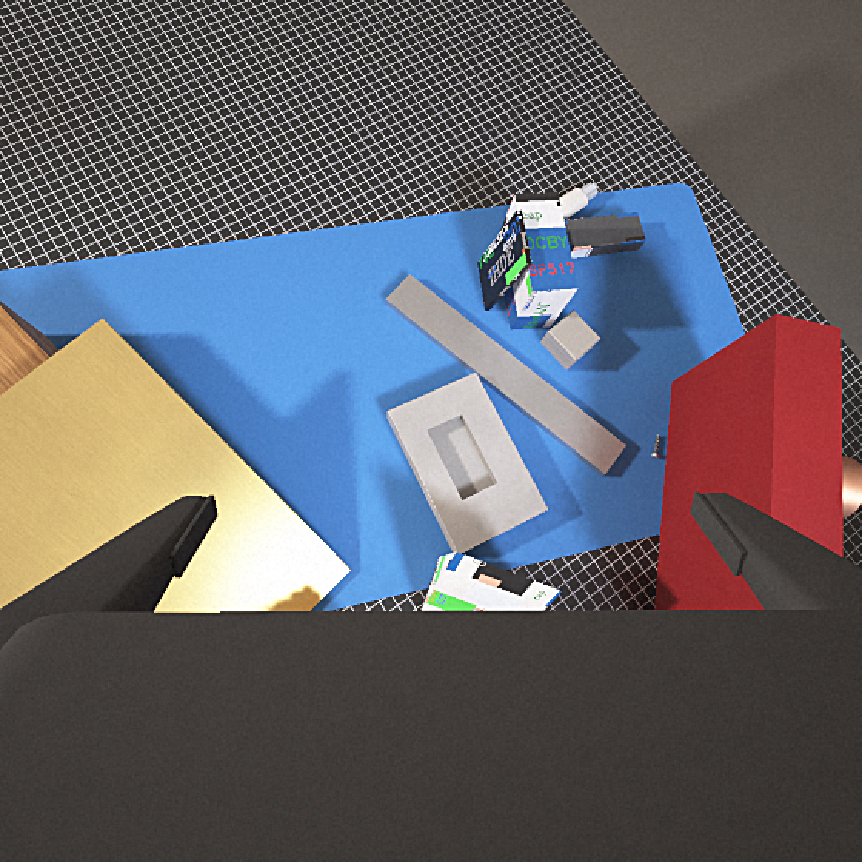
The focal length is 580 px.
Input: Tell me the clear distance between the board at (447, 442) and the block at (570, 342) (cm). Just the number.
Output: 6.9
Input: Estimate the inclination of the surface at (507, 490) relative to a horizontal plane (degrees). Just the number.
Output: 0
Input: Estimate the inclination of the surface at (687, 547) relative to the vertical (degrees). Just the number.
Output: 0
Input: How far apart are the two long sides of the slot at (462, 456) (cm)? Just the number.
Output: 3.0
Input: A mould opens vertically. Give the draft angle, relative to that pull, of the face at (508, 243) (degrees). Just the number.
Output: 13
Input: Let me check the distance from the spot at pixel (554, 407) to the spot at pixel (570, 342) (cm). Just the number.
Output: 5.4
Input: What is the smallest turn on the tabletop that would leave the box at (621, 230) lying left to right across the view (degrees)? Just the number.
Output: 11
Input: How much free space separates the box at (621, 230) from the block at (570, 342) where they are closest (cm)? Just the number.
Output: 6.1
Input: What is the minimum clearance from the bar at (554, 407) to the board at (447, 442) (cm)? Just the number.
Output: 0.4
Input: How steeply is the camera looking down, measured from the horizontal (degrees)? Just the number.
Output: 74
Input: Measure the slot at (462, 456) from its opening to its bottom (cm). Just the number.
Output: 1.0
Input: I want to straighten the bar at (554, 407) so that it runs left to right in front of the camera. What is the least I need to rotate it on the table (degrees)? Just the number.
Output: 39
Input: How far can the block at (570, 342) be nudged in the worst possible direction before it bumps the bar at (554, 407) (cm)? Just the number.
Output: 2.4
